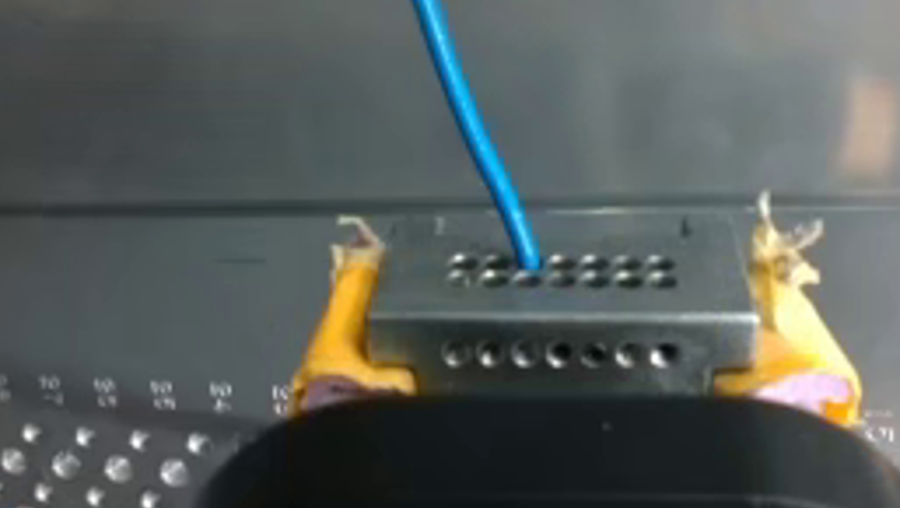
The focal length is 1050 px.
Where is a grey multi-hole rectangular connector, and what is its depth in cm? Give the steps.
Position in the image: (628, 320)
Endpoints: (372, 306), (751, 306)
Apparent size = 751 − 372 = 379 px
Real size ≈ 4.1 cm
Depth = focal length × real size / apparent size = 1050 × 4.1 / 379 = 11.4 cm
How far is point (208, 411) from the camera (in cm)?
30.6
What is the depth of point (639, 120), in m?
0.245
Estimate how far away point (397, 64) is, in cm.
25.9
